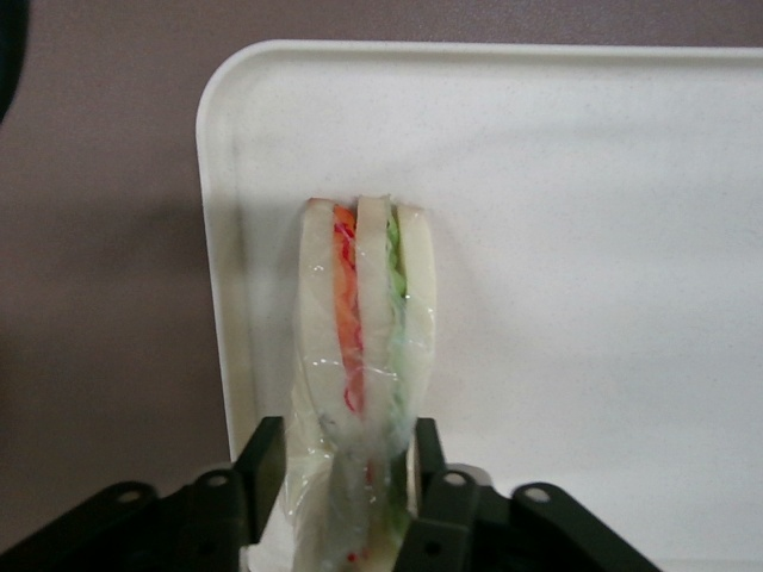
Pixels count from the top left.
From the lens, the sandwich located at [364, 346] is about 147 millimetres away.
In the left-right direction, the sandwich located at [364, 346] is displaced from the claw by 6 millimetres to the right.
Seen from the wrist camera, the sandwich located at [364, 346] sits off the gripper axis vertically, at 38 millimetres up.
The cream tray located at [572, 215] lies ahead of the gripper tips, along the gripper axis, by 41 millimetres.
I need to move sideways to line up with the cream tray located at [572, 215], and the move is 91 millimetres to the right.
